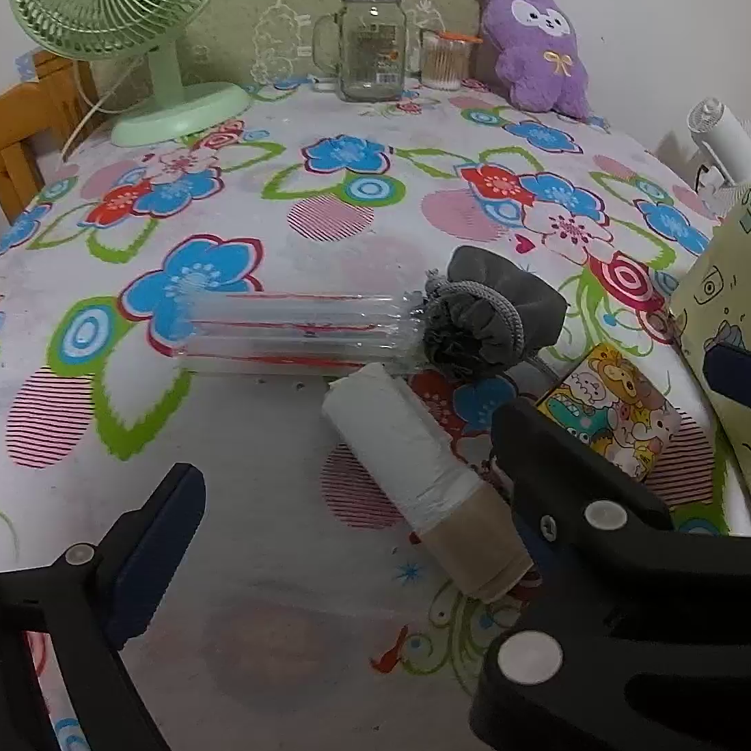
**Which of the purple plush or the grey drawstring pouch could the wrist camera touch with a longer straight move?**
the purple plush

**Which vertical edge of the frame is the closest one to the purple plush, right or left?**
right

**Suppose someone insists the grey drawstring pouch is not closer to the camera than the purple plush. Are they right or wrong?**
wrong

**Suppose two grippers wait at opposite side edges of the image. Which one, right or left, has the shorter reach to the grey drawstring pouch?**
right

